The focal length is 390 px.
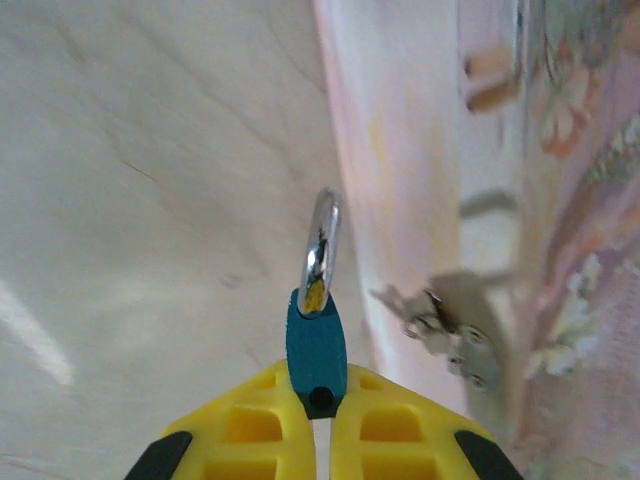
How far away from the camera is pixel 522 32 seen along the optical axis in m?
0.068

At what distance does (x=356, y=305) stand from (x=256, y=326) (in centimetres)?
4.8

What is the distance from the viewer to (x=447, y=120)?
89mm

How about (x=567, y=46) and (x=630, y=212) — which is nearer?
(x=567, y=46)

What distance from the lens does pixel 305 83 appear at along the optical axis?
0.465ft

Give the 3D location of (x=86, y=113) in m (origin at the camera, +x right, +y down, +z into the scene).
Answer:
(-0.069, -0.039, 0.118)

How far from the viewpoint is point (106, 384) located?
0.482 ft

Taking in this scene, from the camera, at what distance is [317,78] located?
0.143 m

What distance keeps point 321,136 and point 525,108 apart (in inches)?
3.42

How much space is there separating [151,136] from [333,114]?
6.6cm

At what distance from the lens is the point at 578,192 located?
8.9 centimetres

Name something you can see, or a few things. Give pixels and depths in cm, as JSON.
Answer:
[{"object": "teal padlock", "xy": [316, 346], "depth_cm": 7.5}, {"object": "pink tin", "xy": [400, 150], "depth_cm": 11.2}]

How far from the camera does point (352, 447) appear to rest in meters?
0.060

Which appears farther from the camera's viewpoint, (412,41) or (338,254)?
(338,254)

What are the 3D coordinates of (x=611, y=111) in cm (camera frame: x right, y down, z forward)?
(6.4, -2.8, 8.4)

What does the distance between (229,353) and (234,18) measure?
0.412 ft

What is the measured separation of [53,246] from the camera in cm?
12.5
